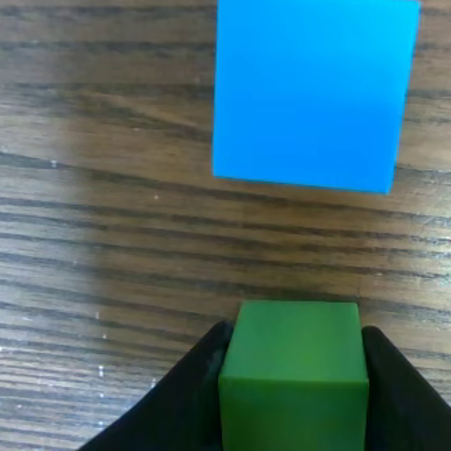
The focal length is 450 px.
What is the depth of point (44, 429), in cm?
11.5
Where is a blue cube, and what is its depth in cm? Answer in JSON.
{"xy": [315, 47], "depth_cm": 5.9}
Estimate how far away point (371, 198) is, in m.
0.093
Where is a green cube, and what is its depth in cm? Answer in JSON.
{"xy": [293, 375], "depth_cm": 7.7}
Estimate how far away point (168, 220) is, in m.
0.096
